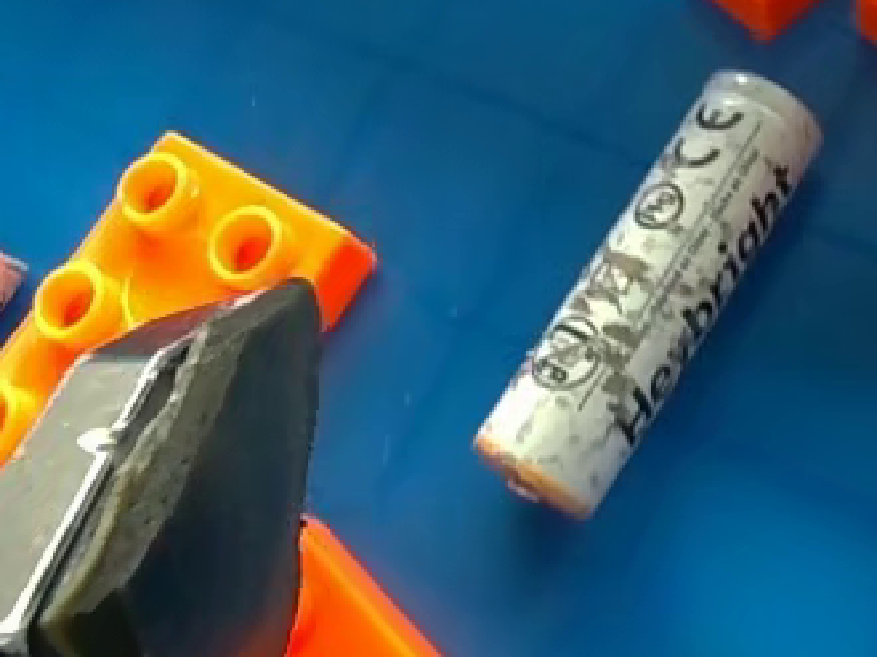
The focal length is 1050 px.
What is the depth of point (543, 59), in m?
0.128
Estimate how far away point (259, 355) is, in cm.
8.1
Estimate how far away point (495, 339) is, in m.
0.116
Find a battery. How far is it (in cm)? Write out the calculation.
Pixel: (649, 288)
Opposite edges: (523, 492), (782, 89)
Size in the image = sqrt((782 - 523)^2 + (492 - 89)^2) = 479 px
Actual size: about 4.8 cm
Distance = focal length * actual size / size in the image = 1050 * 4.8 / 479 = 10.5 cm
